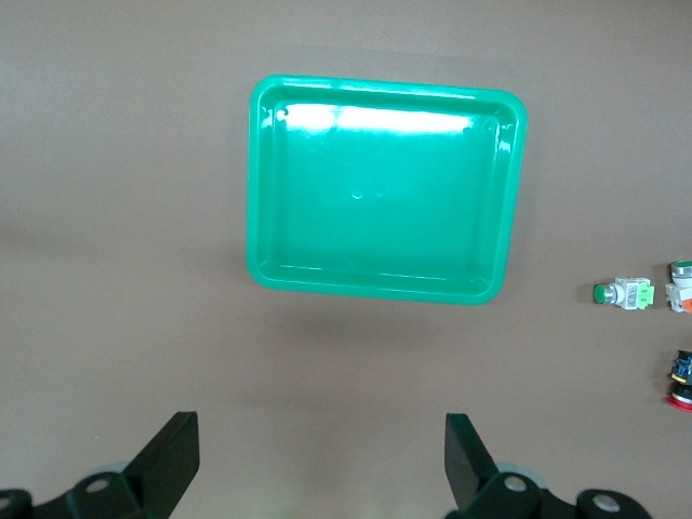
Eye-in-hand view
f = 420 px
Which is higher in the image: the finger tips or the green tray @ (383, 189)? the green tray @ (383, 189)
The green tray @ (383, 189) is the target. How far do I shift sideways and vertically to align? 5.4 centimeters right; 12.5 centimeters up
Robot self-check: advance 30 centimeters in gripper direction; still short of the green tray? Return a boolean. true
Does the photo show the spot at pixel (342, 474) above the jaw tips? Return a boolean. false
